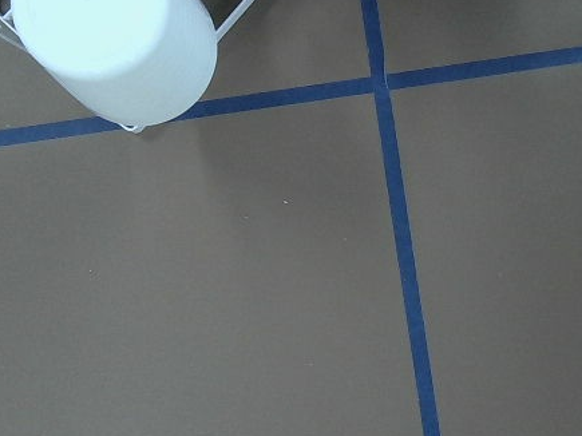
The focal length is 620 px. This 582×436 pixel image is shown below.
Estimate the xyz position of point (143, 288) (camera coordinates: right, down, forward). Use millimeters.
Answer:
(-90, 43, 380)

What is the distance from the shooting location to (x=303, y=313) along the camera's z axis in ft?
1.25

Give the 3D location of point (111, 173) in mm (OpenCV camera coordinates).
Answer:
(-110, -27, 378)

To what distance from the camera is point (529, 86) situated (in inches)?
14.85

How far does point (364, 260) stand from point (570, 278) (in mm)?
124

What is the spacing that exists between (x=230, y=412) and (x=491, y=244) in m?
0.19

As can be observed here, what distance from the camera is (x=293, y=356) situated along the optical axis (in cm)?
38.2

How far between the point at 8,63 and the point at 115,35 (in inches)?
7.79

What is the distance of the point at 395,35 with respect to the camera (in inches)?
14.80

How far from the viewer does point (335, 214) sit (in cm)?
37.9

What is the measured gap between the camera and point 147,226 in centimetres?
37.9

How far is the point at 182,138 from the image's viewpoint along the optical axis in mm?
377

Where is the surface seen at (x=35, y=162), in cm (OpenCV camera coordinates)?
(-15.7, -3.4, 37.7)

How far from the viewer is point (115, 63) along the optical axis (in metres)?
0.22

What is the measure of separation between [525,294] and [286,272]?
14.4 centimetres

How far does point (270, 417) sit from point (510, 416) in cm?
14.4

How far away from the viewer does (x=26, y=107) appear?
14.80 inches

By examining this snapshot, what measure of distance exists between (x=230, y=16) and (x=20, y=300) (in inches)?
8.49
